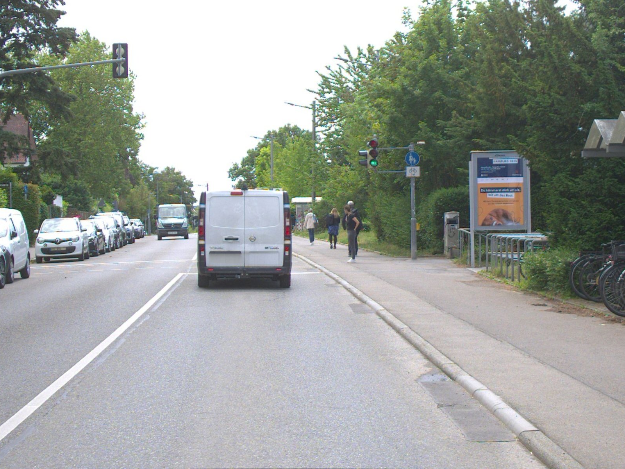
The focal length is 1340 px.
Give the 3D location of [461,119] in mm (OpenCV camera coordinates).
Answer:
(4127, -3157, 37009)

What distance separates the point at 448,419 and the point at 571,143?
14.1 meters

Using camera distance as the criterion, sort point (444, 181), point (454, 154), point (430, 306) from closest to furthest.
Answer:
point (430, 306) < point (454, 154) < point (444, 181)

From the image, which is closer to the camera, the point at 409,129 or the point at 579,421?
the point at 579,421

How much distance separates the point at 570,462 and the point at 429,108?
122ft

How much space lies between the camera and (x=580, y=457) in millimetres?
8130

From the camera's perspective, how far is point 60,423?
952cm

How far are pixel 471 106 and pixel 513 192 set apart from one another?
3.52m

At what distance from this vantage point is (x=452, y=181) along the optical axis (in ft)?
144

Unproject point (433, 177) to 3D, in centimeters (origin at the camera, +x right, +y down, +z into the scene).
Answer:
(402, -187, 4450)

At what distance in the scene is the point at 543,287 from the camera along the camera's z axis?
24.3 meters

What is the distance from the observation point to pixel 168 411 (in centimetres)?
1018

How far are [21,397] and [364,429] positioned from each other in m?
3.09

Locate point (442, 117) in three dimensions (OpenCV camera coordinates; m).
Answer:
(4.24, -3.80, 43.62)

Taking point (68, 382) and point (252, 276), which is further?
point (252, 276)

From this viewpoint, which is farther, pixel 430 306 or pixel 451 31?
pixel 451 31

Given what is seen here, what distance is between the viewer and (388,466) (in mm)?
8063

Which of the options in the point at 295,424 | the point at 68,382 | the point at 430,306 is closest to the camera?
the point at 295,424

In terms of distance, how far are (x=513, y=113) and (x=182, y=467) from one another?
2804 cm

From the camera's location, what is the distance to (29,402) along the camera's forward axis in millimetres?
10591

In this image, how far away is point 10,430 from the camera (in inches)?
361

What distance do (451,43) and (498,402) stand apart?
3369 cm

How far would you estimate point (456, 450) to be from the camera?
336 inches
